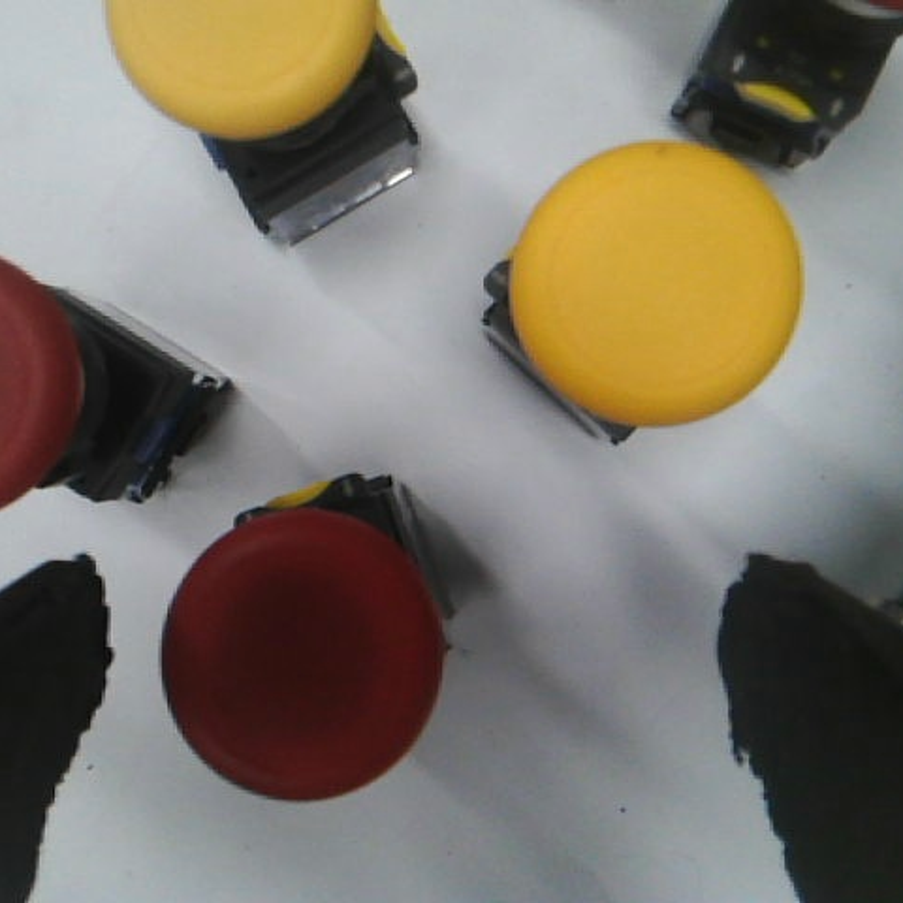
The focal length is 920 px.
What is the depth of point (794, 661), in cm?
9.3
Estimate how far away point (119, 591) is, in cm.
20.0
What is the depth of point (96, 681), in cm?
10.4
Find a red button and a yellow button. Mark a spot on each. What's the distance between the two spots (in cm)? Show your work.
Red button: pixel (301, 638), depth ≈ 12.2 cm
Yellow button: pixel (657, 271), depth ≈ 12.1 cm
Offset in the image plane ≈ 6.7 cm
Depth offset = 12.2 − 12.1 = 0.1 cm
Total distance = √(offset in the image plane² + depth offset²) = √(6.7² + 0.1²) = 6.7 cm
